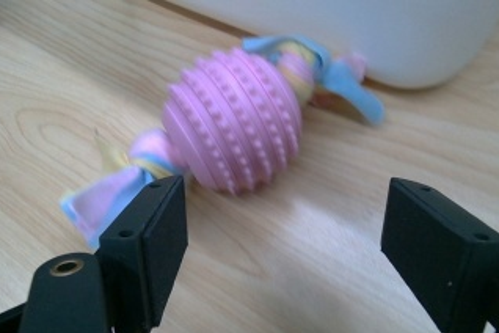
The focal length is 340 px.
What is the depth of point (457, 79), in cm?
18.6
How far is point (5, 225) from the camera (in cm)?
16.2
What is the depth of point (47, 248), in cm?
15.4
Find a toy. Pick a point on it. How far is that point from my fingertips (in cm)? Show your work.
Where the fingertips would meet: pixel (283, 208), depth ≈ 11.2 cm
Toy: pixel (236, 102), depth ≈ 12.0 cm
Forward = object depth - fingertip depth = 12.0 - 11.2 = 0.8 cm
Right of the fingertips ≈ -1.6 cm
Down from the fingertips ≈ -3.6 cm
Total distance = sqrt(forward^2 + right^2 + down^2) = sqrt(0.8^2 + (-1.6)^2 + (-3.6)^2) = 4.0 cm
